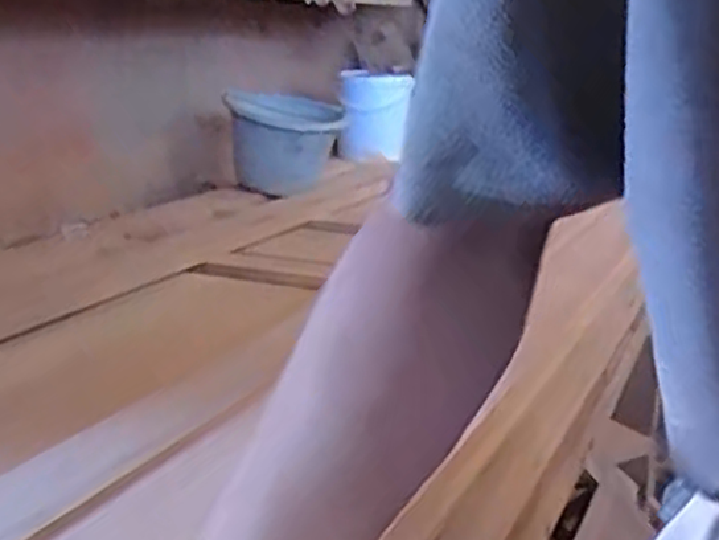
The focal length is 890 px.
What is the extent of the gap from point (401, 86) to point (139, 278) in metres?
1.082

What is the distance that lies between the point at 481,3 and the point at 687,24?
0.064 m

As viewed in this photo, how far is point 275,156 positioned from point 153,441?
1.065m

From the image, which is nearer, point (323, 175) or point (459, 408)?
point (459, 408)

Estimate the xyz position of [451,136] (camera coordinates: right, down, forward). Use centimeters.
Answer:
(3.2, -4.7, 31.4)

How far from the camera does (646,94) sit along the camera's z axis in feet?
0.898

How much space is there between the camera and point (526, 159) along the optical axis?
1.044ft

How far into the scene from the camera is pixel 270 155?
1.640 meters

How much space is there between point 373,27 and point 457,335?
2.417 metres

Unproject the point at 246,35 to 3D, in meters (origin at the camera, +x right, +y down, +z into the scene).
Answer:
(-0.289, -0.599, 2.262)

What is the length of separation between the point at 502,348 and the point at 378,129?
1649mm

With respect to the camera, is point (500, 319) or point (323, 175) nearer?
point (500, 319)

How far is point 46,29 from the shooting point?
1543 millimetres

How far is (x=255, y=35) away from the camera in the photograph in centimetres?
228.9

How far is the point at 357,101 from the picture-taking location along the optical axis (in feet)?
6.486

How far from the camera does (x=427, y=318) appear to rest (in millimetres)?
350

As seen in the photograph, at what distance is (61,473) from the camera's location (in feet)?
1.924

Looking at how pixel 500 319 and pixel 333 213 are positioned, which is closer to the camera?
pixel 500 319

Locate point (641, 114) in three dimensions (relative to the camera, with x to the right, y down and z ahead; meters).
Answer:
(0.087, -0.048, 0.281)

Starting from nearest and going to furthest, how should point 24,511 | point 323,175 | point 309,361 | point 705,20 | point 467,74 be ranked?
1. point 705,20
2. point 467,74
3. point 309,361
4. point 24,511
5. point 323,175

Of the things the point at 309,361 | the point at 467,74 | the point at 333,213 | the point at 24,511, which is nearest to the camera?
the point at 467,74

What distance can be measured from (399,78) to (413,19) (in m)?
0.718

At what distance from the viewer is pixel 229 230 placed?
4.565ft
